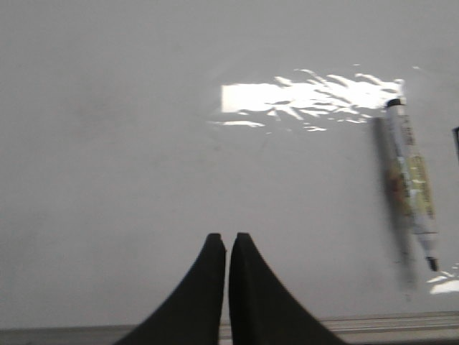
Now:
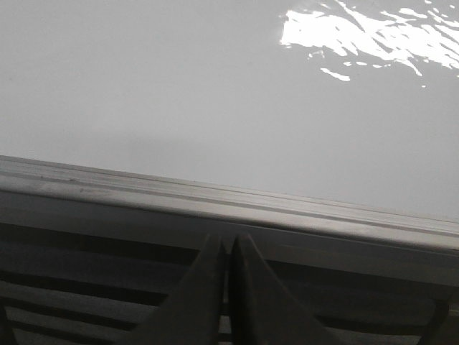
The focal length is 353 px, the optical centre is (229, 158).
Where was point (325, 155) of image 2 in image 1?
hidden
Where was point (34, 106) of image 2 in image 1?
out of view
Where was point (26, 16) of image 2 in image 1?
out of view
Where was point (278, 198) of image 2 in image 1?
hidden
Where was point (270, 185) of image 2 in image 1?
hidden
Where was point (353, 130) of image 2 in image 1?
hidden
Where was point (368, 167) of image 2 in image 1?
hidden
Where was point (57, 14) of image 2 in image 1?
out of view
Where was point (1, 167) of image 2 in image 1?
out of view
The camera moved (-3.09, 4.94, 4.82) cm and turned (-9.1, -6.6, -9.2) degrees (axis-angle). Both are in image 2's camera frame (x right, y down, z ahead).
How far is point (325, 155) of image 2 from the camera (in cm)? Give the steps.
Same point in image 1: hidden, so can't triangulate
Depth ≈ 20.8 cm
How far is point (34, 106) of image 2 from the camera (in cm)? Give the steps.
Same point in image 1: out of view, so can't triangulate
Depth ≈ 20.6 cm
